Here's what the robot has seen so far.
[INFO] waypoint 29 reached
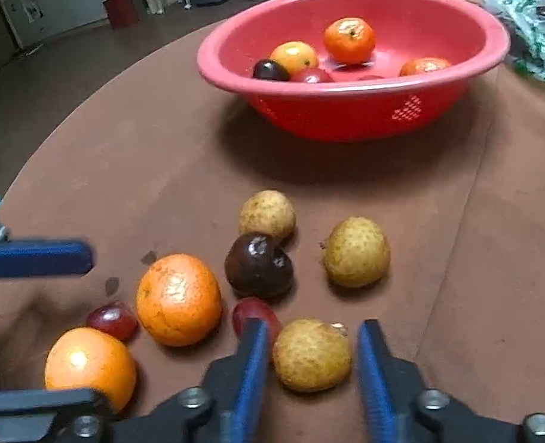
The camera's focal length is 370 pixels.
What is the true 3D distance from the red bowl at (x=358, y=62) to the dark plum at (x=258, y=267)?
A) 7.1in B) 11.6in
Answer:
A) 7.1in
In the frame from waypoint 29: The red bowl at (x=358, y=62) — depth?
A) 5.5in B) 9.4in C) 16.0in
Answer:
B) 9.4in
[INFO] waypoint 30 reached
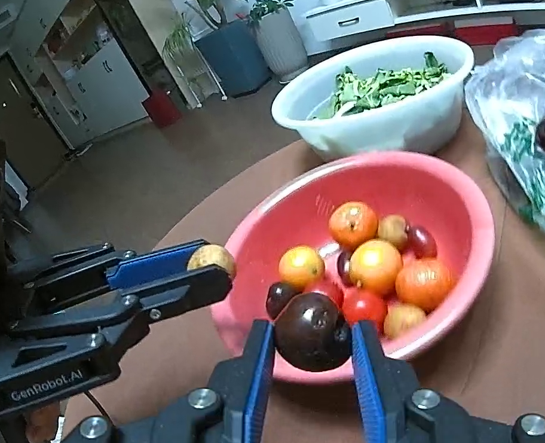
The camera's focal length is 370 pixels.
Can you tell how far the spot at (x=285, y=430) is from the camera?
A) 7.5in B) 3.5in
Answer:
A) 7.5in
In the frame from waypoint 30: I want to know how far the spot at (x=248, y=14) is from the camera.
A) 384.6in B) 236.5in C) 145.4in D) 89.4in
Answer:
D) 89.4in
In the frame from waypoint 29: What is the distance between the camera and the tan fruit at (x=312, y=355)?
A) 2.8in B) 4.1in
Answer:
B) 4.1in
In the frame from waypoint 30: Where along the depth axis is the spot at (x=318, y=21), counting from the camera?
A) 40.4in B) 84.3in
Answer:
B) 84.3in
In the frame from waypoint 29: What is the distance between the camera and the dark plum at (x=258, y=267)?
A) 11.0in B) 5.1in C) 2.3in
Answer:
B) 5.1in
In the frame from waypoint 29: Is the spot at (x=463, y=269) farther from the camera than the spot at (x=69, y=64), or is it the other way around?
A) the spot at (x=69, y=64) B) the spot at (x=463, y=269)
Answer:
A) the spot at (x=69, y=64)
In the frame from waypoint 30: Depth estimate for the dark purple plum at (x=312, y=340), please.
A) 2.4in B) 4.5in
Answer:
B) 4.5in
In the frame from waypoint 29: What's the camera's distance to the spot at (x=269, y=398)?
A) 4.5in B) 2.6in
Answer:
A) 4.5in
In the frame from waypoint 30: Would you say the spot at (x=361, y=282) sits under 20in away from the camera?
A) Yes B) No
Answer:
A) Yes
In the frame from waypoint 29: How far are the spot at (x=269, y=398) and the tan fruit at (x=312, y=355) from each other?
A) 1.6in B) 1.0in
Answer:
B) 1.0in
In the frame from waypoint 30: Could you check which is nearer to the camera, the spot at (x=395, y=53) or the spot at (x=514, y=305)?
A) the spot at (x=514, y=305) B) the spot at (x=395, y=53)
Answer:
A) the spot at (x=514, y=305)
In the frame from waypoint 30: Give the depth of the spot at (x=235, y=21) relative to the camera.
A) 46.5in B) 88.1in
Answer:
B) 88.1in
